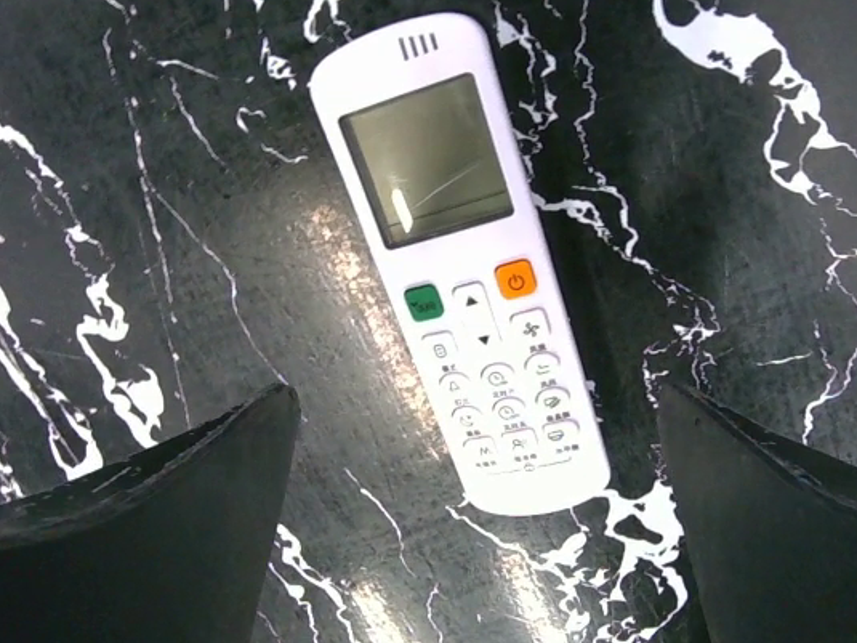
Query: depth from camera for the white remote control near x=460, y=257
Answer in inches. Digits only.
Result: 6.6
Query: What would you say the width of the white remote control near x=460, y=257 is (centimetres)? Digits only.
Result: 4.6
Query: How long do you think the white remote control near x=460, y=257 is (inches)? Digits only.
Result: 5.7
